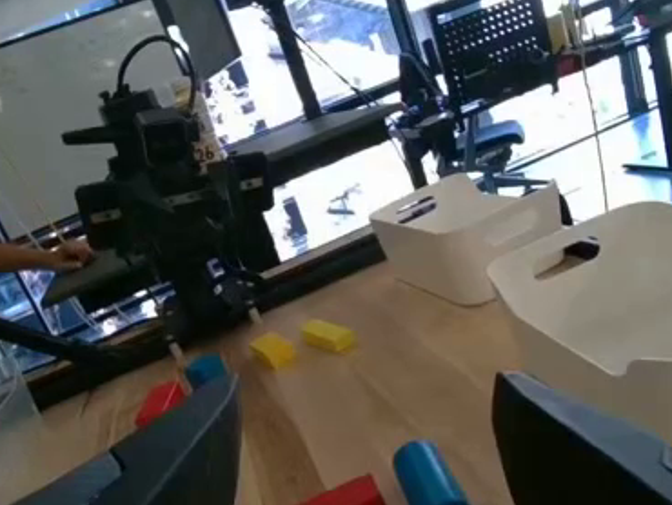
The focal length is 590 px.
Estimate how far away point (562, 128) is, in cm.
358.2
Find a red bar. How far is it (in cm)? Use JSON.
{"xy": [349, 504], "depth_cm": 35.6}
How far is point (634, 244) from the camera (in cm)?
44.4
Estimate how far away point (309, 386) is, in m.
0.539
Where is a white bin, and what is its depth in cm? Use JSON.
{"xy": [442, 246], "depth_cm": 55.1}
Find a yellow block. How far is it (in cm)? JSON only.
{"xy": [326, 333], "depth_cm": 60.5}
